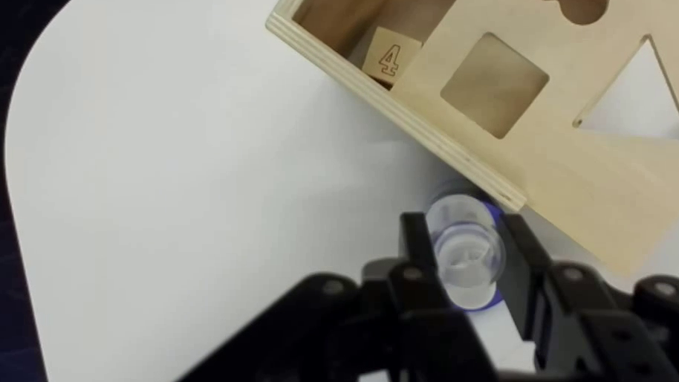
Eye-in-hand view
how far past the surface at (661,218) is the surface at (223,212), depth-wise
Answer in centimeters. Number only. 17.3
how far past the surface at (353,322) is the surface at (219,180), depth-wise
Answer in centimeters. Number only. 29.0
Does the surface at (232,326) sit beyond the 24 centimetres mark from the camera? yes
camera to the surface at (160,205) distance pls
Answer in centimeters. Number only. 41.7
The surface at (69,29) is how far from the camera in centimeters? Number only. 41.5
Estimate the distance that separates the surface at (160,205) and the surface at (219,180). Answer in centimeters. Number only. 5.1
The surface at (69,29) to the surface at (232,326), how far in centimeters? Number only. 25.4
